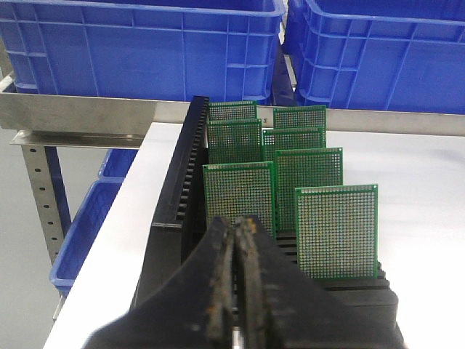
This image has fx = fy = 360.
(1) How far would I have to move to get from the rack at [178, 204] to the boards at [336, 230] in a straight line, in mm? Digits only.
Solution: 121
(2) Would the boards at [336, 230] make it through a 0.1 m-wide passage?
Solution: Yep
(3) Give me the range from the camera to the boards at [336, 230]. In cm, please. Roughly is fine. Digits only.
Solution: 27
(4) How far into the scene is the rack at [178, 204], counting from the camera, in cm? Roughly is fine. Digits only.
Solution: 24
